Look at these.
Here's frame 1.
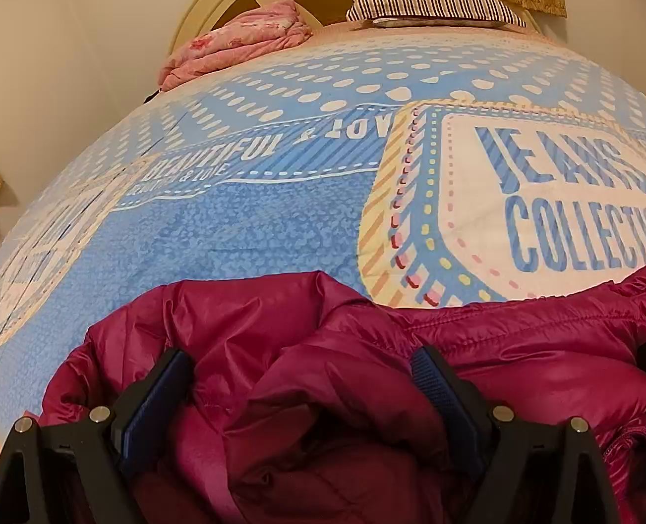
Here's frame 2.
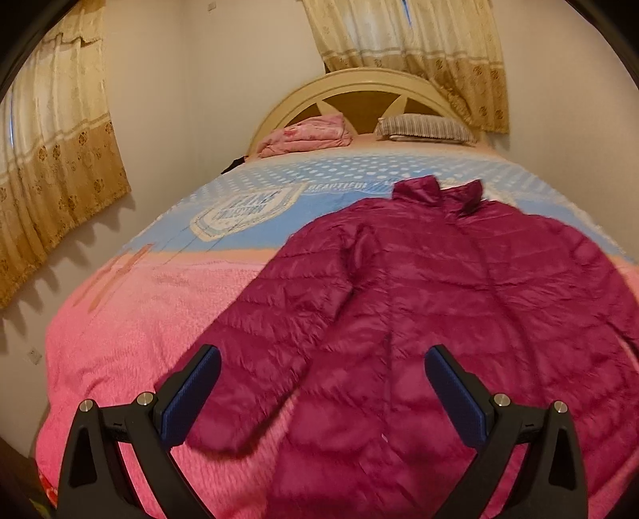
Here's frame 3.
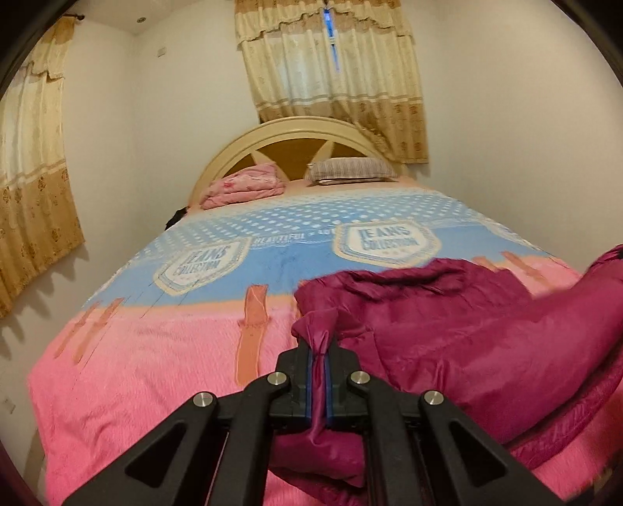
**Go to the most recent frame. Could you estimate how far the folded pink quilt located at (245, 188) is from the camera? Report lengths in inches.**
56

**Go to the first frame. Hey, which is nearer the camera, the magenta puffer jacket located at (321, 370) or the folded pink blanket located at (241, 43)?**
magenta puffer jacket

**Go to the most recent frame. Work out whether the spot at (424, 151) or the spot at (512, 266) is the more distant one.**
spot at (424, 151)

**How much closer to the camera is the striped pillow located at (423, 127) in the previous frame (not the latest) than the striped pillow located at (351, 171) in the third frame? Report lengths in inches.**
13

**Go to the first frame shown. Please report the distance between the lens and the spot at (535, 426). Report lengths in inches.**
2

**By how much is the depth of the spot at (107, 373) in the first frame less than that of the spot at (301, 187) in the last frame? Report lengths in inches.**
59

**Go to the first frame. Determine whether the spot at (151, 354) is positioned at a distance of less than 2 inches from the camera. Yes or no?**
no

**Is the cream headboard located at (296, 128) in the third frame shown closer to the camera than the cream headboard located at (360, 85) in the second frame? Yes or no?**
no

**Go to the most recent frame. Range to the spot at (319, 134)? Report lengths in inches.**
65

